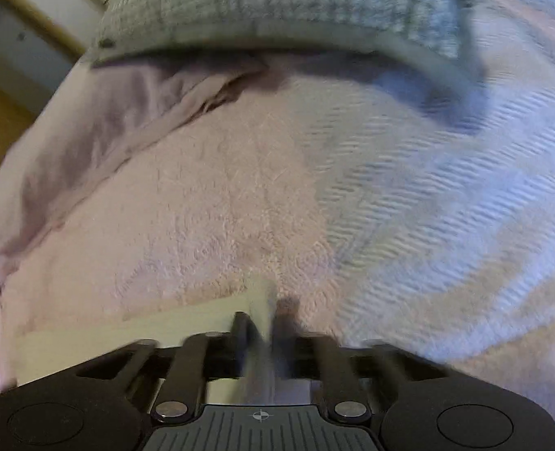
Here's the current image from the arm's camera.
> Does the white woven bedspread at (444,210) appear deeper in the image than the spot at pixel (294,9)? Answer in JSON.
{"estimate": false}
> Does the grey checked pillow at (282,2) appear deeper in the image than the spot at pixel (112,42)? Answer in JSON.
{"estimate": false}
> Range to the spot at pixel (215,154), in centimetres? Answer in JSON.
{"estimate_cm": 22.0}
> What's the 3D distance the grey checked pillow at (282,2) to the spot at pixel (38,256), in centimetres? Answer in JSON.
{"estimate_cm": 42.9}
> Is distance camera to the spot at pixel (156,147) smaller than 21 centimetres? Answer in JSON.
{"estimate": false}
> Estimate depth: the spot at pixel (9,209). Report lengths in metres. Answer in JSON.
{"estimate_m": 0.323}
